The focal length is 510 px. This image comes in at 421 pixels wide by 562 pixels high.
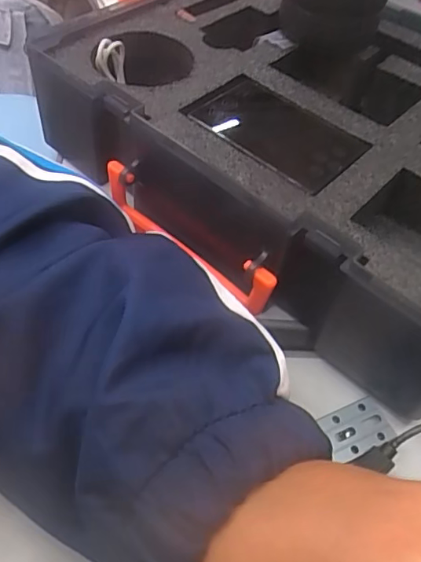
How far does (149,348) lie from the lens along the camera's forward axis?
0.177 meters

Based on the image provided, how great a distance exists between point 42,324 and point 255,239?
0.417ft

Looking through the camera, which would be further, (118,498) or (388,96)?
(388,96)

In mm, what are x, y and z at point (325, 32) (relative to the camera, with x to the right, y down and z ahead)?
(75, -162, 335)

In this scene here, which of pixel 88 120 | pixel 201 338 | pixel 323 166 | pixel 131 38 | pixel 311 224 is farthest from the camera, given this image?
pixel 131 38

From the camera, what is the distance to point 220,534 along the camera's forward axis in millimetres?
145

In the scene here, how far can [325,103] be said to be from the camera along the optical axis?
30.3cm

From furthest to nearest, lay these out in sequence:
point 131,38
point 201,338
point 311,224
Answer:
point 131,38 → point 311,224 → point 201,338

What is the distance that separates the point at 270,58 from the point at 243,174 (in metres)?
0.119

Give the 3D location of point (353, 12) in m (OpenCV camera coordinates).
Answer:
(0.091, -0.171, 0.327)

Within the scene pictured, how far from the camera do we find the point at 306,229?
0.233 meters

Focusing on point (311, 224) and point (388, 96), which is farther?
point (388, 96)

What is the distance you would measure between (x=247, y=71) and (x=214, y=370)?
21.0cm

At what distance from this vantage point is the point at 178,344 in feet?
0.599

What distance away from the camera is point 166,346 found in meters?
0.180

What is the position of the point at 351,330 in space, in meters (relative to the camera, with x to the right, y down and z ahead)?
(0.068, 0.024, 0.249)

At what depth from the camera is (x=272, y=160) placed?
0.878 ft

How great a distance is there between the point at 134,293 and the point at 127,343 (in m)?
0.019

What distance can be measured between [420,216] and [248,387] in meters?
0.158

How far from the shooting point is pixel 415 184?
0.899ft

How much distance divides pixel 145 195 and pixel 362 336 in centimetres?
15.7

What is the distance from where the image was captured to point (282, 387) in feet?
0.624

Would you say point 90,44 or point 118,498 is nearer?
point 118,498
